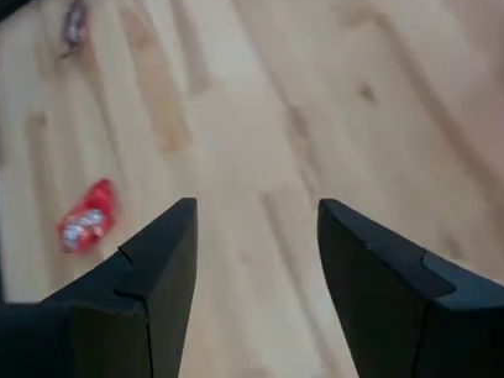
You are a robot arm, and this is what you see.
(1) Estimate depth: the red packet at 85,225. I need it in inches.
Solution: 16.6in
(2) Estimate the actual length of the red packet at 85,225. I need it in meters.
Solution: 0.077m
